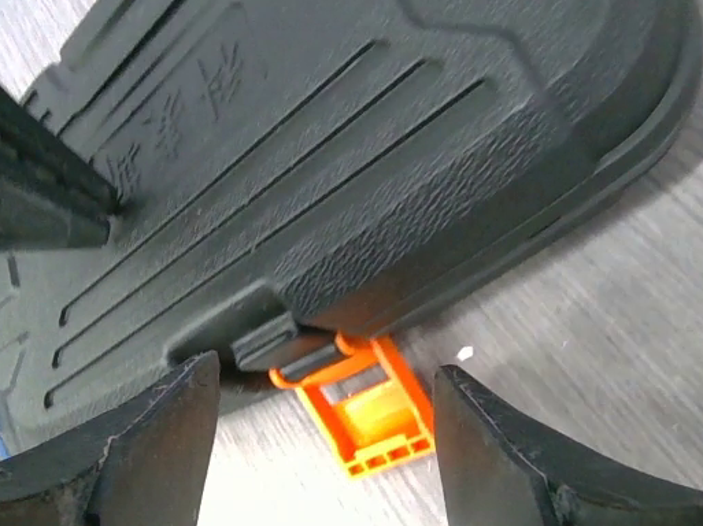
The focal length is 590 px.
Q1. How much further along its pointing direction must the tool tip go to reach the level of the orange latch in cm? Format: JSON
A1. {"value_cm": 1.1}

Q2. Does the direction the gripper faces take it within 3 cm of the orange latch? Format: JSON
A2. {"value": false}

